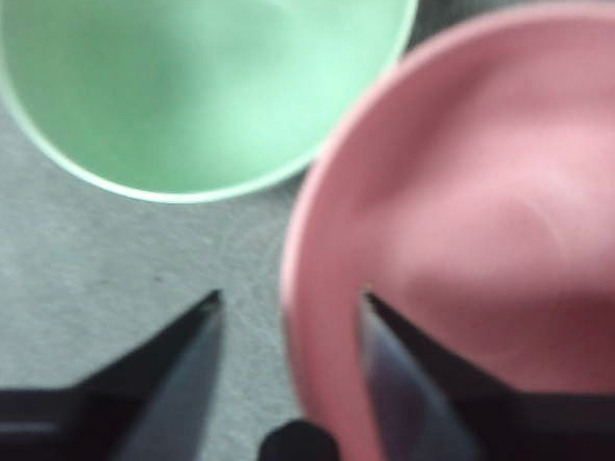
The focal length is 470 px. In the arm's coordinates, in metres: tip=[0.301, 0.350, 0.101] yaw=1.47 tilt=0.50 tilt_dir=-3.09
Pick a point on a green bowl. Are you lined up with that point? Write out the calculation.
Green bowl: at (183, 82)
Where the gripper would land: (290, 301)
Offset right in the image ~ -0.059 m
Offset up in the image ~ 0.098 m
Image right, in the arm's axes = (cos(yaw), sin(yaw)) = (cos(1.47), sin(1.47)) = (0.101, 0.995)
Image up, in the arm's axes = (-sin(yaw), cos(yaw)) = (-0.995, 0.101)
Move = offset right * image right + offset up * image up = -0.059 * (0.101, 0.995) + 0.098 * (-0.995, 0.101) = (-0.103, -0.049) m
New position = tip + move = (0.301, 0.350) + (-0.103, -0.049) = (0.198, 0.301) m
Length of the move = sqrt((-0.103)**2 + (-0.049)**2) = 0.114 m
Lined up (within 0.02 m)? 0.114 >= 0.02, so no
